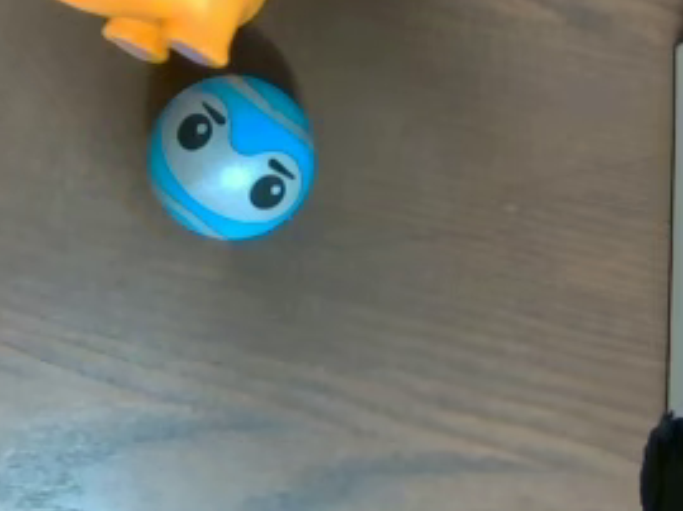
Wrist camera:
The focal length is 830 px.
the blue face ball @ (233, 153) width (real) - 5.5 cm
